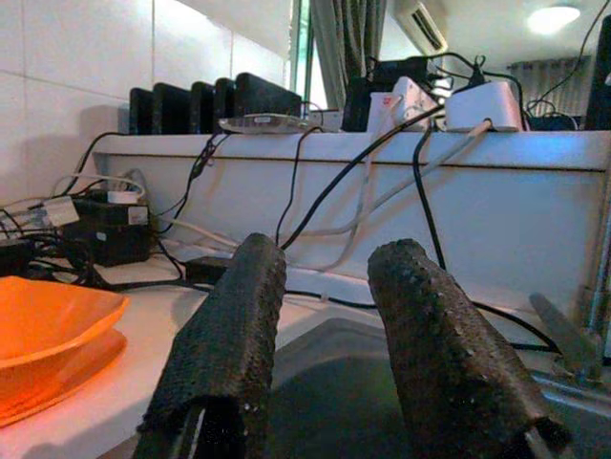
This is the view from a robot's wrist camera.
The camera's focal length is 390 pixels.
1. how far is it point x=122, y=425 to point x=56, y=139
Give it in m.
About 0.68 metres, straight-line.
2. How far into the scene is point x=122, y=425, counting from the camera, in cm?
Roughly 27 centimetres.
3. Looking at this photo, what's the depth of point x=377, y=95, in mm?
Depth: 536 millimetres.
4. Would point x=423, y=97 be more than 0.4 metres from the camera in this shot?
yes
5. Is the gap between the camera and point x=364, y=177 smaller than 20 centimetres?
no
